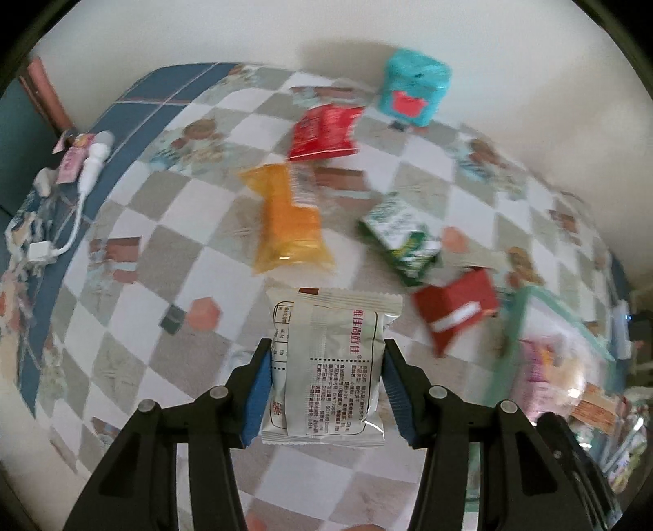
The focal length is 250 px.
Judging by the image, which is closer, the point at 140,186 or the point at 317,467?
the point at 317,467

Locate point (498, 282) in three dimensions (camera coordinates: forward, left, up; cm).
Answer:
(21.7, -18.1, -0.2)

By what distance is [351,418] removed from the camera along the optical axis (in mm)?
100

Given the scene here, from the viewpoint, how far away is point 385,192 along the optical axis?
23.4cm

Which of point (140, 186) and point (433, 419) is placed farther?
point (140, 186)

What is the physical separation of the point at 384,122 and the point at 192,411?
34.2 centimetres

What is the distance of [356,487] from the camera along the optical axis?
0.16m

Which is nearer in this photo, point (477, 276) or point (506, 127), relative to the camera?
point (477, 276)

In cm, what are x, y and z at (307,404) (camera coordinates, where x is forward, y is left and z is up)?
(10.1, 0.8, -5.5)

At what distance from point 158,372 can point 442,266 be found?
27.4 centimetres

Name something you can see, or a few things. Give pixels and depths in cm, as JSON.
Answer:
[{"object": "checkered bench", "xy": [134, 253], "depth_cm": 19.8}, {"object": "white snack packet", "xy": [331, 363], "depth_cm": 10.3}]

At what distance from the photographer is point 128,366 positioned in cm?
16.8

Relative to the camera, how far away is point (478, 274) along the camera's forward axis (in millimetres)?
190

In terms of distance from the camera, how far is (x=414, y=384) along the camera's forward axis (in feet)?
0.27

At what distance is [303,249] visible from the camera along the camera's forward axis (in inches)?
6.97

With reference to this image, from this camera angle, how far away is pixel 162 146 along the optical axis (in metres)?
0.24

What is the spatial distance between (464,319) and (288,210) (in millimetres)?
160

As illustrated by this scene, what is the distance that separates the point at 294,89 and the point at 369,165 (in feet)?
0.60
